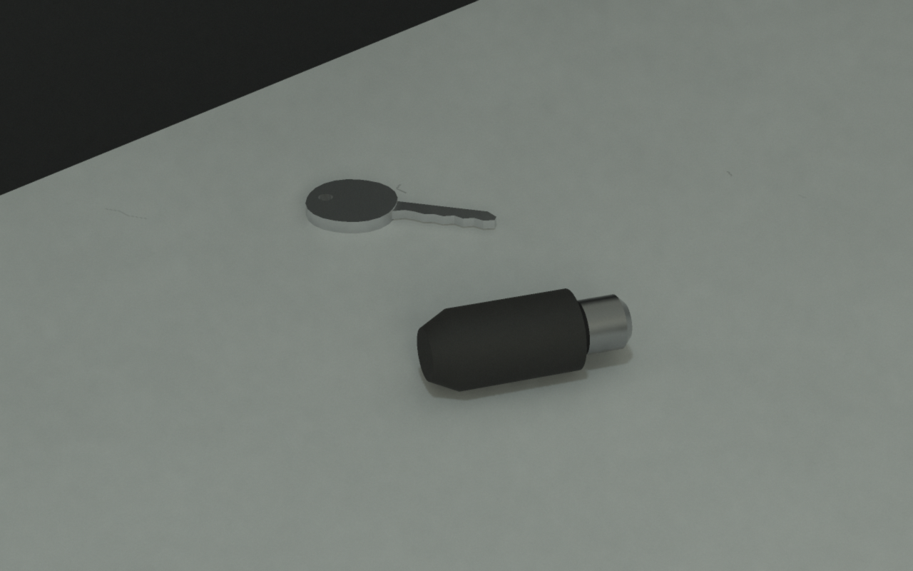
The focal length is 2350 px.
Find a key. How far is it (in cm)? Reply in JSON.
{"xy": [378, 208], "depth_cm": 64.7}
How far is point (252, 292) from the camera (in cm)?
61.5
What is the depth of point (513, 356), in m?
0.56
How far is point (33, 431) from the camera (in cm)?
55.8
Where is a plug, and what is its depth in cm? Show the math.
Pixel: (519, 338)
Opposite edges: (418, 355), (630, 320)
Size in pixels = √((630 − 418)² + (355 − 320)²) = 215 px
Actual size ≈ 5.3 cm
Distance = focal length × actual size ÷ size in pixels = 2350 × 5.3 ÷ 215 = 57.9 cm
